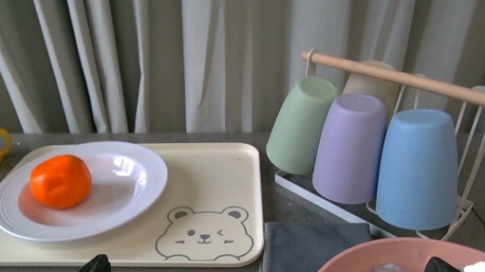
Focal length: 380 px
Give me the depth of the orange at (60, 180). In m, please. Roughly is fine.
0.47m
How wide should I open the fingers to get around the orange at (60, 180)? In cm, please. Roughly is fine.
7cm
